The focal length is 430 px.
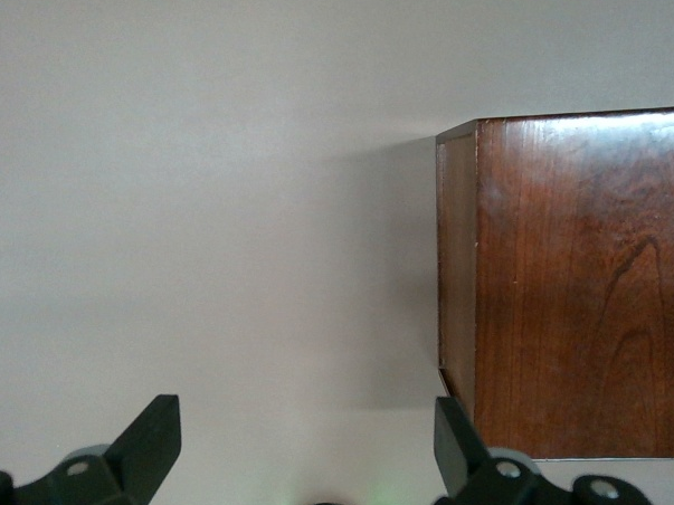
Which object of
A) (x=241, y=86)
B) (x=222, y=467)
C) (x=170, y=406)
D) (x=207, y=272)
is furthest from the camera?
(x=222, y=467)

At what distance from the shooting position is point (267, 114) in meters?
0.599

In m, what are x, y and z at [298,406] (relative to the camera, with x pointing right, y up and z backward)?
(-0.060, -0.242, -0.679)

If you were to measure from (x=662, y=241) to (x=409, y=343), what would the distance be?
349 mm

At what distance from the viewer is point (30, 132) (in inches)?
24.50

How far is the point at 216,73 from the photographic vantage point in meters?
0.593

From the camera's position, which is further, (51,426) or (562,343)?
(51,426)

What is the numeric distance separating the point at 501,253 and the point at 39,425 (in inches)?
30.41

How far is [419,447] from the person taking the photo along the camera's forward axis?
2.231 ft

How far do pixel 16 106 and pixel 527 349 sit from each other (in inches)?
29.17

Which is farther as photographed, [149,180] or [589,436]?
[149,180]

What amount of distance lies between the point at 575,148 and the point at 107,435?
2.563ft

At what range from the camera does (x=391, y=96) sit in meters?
0.585

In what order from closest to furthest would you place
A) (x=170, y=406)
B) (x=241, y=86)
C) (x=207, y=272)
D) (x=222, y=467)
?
(x=170, y=406), (x=241, y=86), (x=207, y=272), (x=222, y=467)

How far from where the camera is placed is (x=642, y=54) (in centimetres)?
55.9

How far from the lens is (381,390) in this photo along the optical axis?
2.184 feet

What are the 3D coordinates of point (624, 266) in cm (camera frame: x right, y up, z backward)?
(26.7, -1.3, -40.1)

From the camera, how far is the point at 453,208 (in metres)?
0.505

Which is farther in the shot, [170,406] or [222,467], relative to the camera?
[222,467]

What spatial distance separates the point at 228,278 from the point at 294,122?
24.7cm

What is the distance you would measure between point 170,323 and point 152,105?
322mm

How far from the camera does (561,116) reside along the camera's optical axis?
14.98 inches

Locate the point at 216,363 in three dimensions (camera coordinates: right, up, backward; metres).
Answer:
(-0.188, -0.174, -0.673)
